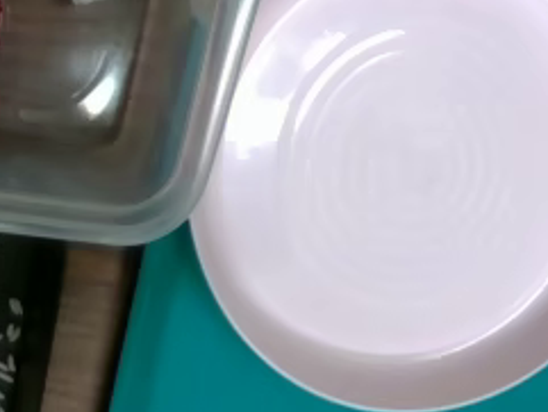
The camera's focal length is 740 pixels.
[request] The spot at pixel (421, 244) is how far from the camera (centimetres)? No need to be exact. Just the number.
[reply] 30
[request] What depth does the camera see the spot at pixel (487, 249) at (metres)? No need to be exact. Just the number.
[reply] 0.30
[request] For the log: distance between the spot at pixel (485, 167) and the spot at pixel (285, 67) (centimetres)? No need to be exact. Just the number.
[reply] 9
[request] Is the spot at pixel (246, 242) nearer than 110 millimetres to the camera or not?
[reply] nope
